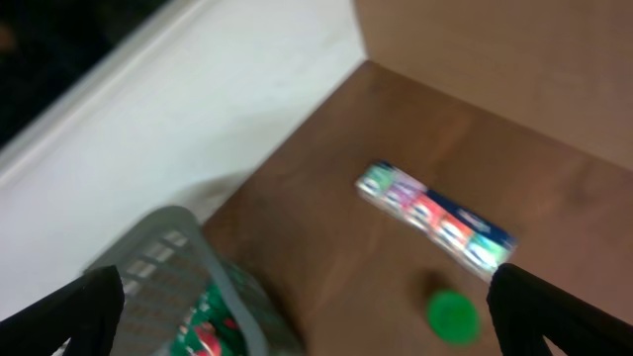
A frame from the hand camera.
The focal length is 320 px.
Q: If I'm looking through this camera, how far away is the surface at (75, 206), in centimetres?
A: 56 cm
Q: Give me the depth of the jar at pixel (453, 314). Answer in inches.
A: 17 in
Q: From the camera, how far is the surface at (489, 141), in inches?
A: 25 in
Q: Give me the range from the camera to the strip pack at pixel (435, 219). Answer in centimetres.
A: 53 cm
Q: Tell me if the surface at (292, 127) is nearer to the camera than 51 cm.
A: nope
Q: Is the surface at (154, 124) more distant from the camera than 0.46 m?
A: yep
